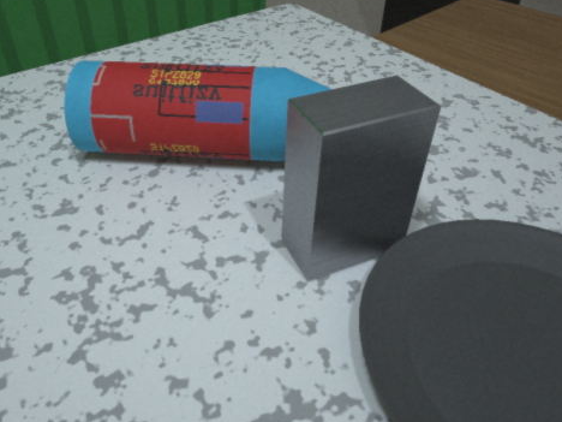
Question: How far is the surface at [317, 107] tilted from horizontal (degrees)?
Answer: 0

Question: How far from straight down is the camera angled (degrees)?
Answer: 47

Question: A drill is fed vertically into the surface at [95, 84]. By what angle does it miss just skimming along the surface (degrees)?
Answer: 58

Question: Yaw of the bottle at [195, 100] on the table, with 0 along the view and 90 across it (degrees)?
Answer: 89

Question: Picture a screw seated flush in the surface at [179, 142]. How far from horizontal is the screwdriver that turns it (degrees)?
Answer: 10

